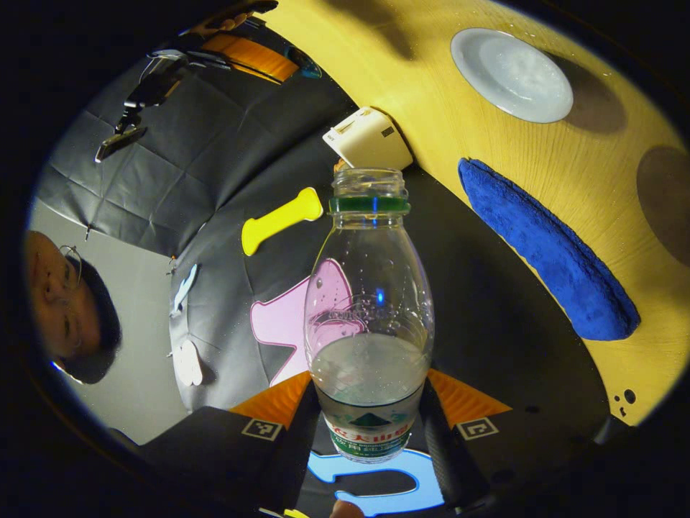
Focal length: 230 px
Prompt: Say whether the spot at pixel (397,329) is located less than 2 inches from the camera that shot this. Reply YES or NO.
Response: NO

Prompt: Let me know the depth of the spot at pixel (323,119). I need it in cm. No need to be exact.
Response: Roughly 53 centimetres.

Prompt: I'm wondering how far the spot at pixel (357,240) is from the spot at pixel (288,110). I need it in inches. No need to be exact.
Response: Looks like 27 inches.

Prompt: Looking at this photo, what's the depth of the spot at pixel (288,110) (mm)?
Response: That's 526 millimetres.

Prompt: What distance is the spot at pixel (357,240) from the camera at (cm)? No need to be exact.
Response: About 9 centimetres from the camera.

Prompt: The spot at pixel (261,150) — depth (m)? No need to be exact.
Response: Roughly 0.61 metres from the viewpoint.

